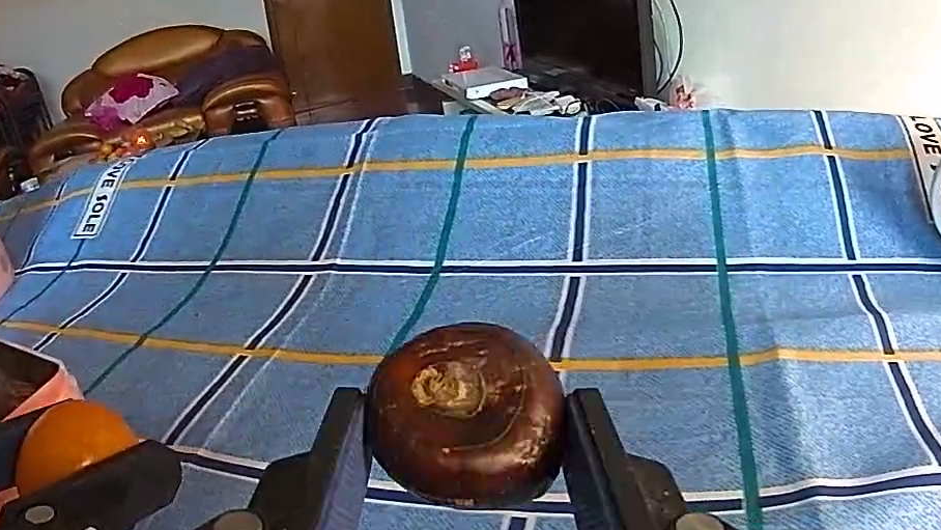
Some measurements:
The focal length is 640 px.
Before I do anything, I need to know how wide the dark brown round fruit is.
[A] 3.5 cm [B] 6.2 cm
[A]
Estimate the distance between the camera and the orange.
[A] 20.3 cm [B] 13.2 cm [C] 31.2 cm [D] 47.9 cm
[B]
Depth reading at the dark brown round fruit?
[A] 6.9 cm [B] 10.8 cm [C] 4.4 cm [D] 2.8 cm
[B]
